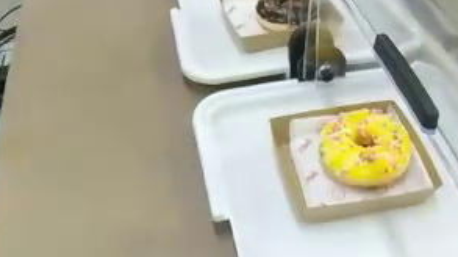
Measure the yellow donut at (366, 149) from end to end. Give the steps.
Physical size ≈ 9.2 cm
Edge pixels: (321, 148), (411, 148)
Size in pixels = 411 - 321 = 90 px
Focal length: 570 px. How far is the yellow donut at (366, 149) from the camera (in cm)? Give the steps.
Depth = focal length · physical size / size in pixels = 570 · 9.2 / 90 = 58.3 cm
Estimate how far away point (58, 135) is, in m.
0.66
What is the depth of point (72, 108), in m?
0.69
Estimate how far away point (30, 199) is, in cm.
59.6
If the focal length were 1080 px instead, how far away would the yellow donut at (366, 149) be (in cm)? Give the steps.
Depth = focal length · physical size / size in pixels = 1080 · 9.2 / 90 = 110.4 cm
